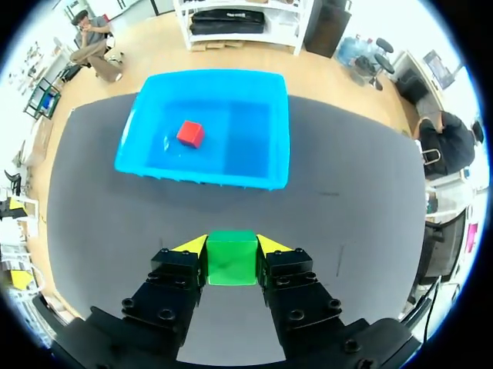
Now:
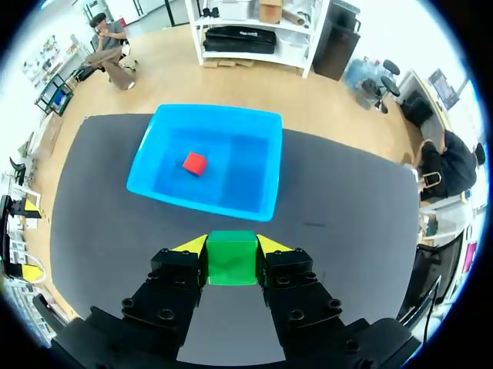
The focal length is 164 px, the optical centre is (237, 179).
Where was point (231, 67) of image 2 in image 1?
[220, 49]
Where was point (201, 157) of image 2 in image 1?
[197, 125]
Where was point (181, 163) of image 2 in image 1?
[175, 134]
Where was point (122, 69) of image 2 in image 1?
[108, 62]
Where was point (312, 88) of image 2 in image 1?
[304, 65]
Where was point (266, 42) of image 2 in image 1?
[254, 22]
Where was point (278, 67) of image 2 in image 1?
[268, 46]
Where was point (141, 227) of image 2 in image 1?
[135, 213]
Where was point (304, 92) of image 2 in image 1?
[297, 69]
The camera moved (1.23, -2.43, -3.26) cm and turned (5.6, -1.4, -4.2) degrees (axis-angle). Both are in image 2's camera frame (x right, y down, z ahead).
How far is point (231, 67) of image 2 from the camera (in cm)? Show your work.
Match in image 1: (220, 49)
Lens distortion: too large to triangulate
Depth by eye ≈ 137.0 cm
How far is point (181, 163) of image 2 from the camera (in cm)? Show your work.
Match in image 1: (175, 134)
Lens distortion: too large to triangulate
Depth by eye ≈ 29.9 cm
